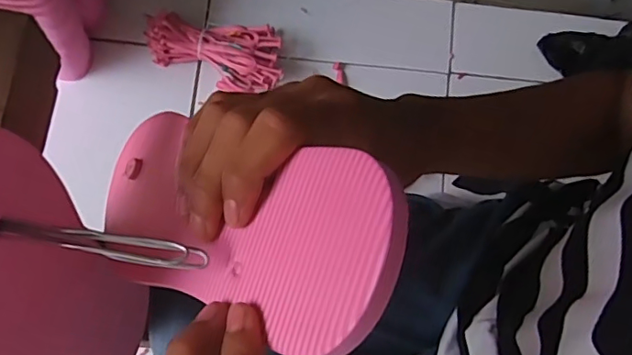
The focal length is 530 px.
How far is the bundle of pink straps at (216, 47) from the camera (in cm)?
82.6
